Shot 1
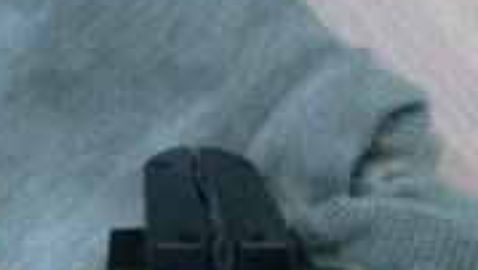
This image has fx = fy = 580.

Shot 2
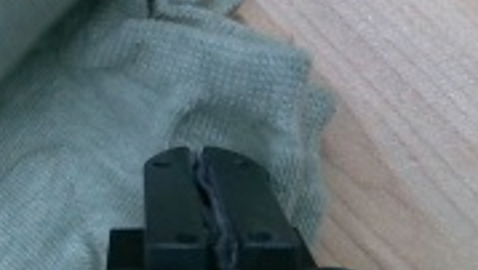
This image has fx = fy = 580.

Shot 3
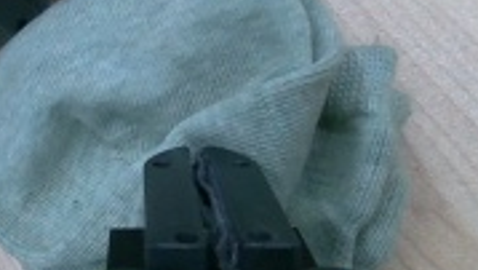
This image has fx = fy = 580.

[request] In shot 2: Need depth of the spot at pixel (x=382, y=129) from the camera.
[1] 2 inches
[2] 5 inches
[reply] 2
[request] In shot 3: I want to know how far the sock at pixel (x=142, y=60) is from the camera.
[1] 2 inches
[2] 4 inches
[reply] 2
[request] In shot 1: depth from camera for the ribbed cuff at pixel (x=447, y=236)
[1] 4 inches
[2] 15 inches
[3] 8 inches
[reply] 1
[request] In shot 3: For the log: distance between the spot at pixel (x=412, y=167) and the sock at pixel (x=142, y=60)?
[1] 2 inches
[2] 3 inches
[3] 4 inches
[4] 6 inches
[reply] 1
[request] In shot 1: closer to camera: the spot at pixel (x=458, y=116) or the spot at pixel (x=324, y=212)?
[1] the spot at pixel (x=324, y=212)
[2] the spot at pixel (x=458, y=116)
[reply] 1
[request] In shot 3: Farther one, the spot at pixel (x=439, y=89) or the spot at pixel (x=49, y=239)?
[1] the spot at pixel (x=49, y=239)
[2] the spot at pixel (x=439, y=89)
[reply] 2
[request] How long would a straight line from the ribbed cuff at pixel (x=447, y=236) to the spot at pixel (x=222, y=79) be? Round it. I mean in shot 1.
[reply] 2 inches.
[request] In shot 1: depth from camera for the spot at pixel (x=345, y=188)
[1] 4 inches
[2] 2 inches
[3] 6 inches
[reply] 1
